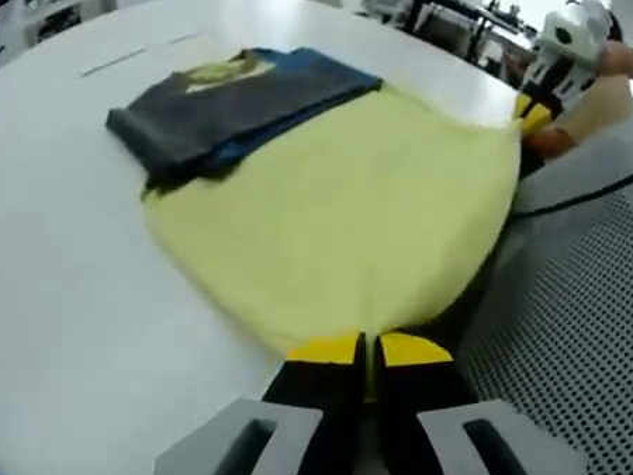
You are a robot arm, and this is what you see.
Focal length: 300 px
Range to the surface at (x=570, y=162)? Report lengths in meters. ~0.164 m
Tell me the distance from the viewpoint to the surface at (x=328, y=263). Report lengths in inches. ~7.0 in
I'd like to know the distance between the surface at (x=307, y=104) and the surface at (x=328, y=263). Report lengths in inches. ~8.0 in
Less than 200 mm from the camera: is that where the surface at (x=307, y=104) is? no
